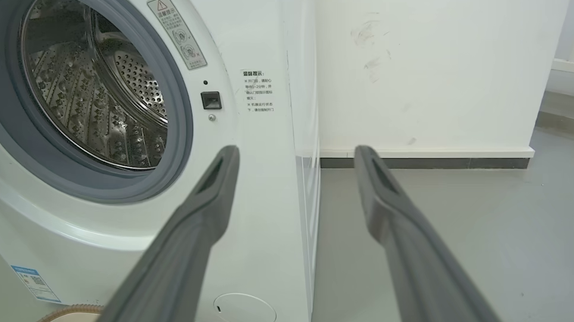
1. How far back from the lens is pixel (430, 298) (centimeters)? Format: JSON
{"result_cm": 6.5}
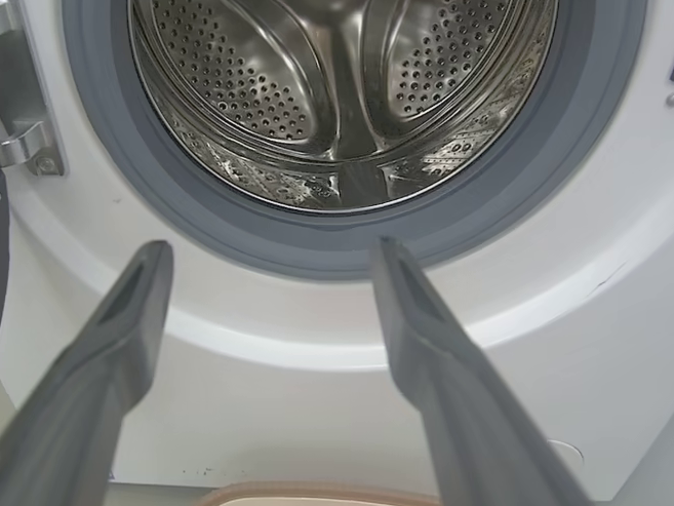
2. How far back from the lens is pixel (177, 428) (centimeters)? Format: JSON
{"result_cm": 48.3}
